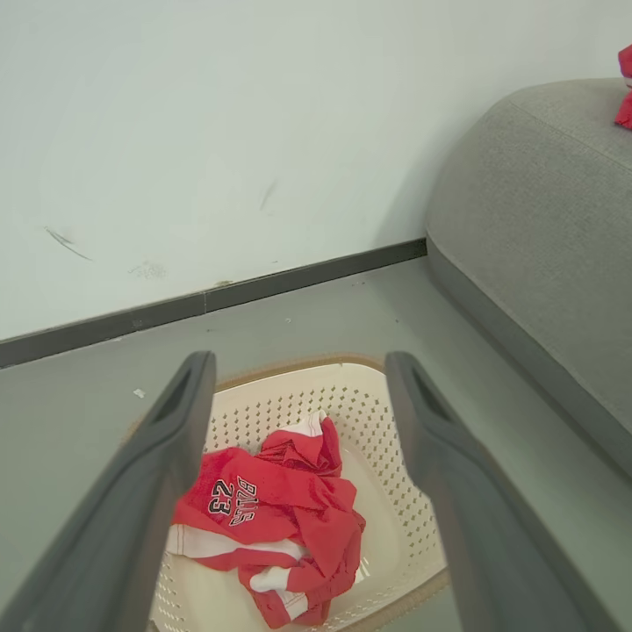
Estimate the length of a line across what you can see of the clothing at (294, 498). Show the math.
Actual size ≈ 16.4 cm
Edges: (238, 573), (338, 440)
Size in pixels = √((338 − 238)² + (573 − 440)²) = 166 px
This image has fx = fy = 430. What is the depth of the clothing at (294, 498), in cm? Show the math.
Depth = focal length × actual size ÷ size in pixels = 430 × 16.4 ÷ 166 = 42.5 cm
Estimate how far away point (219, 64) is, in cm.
44.3
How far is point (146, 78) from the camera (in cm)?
42.2
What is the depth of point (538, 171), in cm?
50.5
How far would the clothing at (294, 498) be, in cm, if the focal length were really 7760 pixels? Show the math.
Depth = focal length × actual size ÷ size in pixels = 7760 × 16.4 ÷ 166 = 766.7 cm
